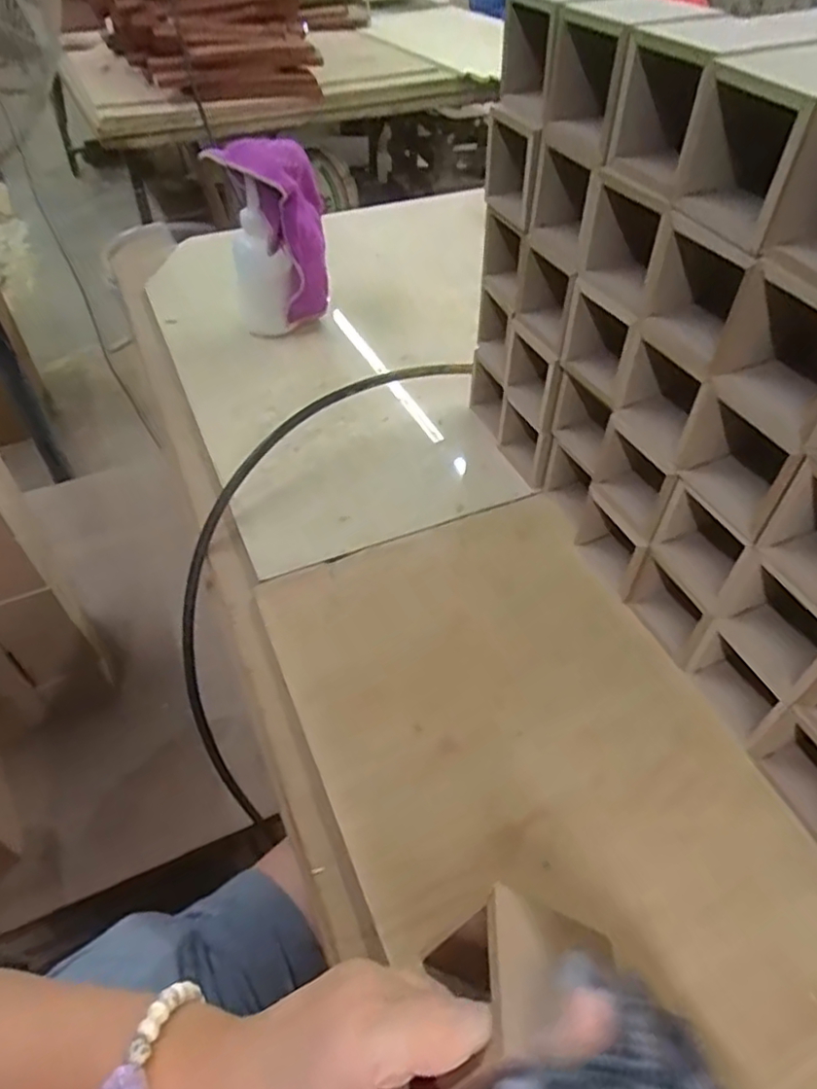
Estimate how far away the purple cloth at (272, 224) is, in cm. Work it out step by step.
Edges: (247, 137), (302, 325)
True span ≈ 19.4 cm
Span in pixels = √((302 - 247)² + (325 - 137)²) = 196 px
Focal length ≈ 660 px
Depth = focal length · true span / span in pixels = 660 · 19.4 / 196 = 65.3 cm
